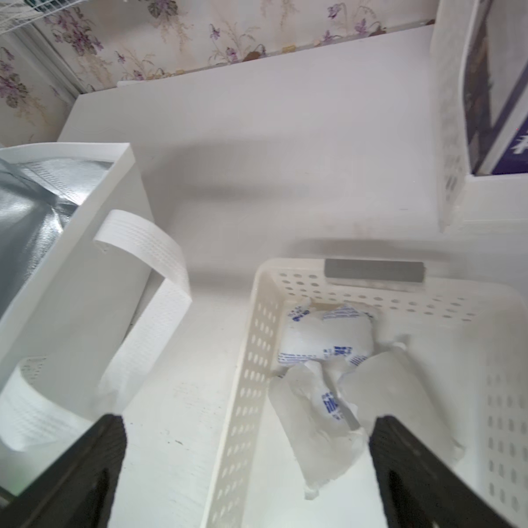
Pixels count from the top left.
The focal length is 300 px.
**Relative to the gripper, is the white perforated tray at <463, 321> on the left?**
no

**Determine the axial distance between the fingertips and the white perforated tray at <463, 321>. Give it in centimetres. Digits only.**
16.3

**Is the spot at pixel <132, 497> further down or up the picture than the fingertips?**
down

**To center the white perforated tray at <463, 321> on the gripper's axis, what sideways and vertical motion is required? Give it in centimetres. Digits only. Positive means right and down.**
[20.5, 8.2]

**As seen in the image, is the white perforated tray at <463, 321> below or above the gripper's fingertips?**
above

